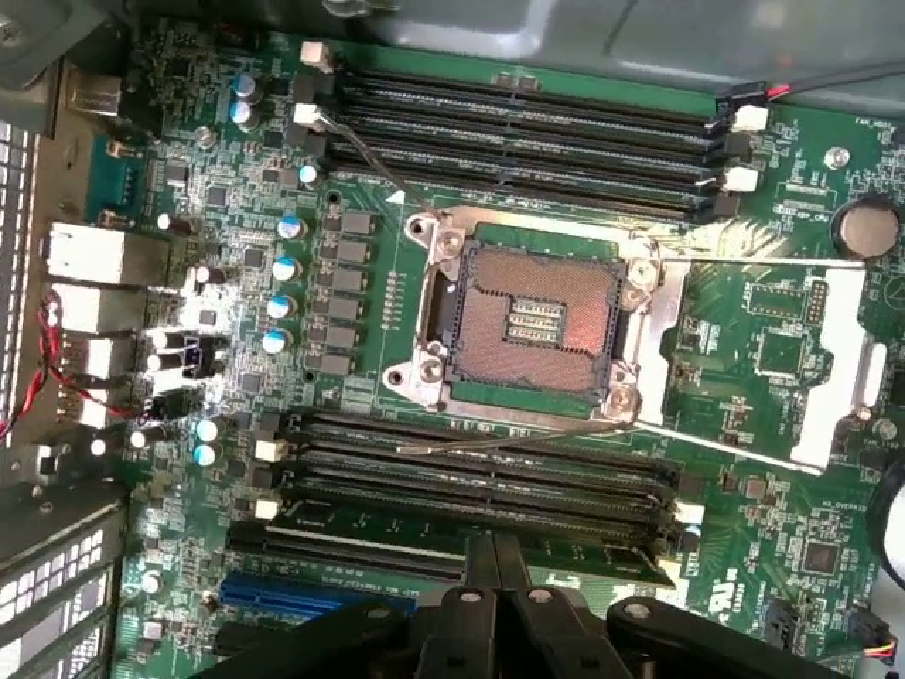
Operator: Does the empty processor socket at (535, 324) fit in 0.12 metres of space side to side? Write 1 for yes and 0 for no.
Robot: 1
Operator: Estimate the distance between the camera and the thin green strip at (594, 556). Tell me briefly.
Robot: 0.192 metres or so.
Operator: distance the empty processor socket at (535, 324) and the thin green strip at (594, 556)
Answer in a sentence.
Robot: My estimate is 0.084 metres.
